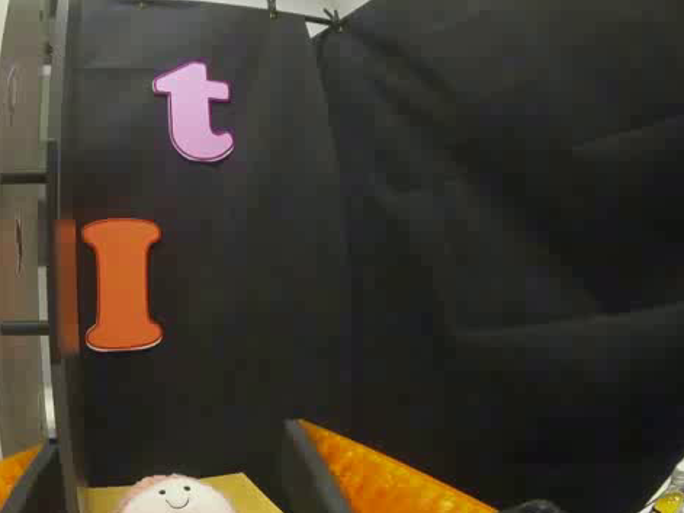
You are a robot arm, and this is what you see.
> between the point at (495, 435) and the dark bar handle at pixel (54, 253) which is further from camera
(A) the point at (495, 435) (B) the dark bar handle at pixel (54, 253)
(A)
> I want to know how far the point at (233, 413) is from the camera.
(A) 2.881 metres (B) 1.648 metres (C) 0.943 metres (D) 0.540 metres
(C)
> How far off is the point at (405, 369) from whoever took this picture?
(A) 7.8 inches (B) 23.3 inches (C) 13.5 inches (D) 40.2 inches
(D)
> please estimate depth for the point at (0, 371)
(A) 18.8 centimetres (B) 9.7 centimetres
(A)
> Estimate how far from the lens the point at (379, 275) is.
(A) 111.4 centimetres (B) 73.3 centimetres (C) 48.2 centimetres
(A)
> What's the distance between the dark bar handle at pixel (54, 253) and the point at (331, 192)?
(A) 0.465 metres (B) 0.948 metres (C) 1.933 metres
(B)
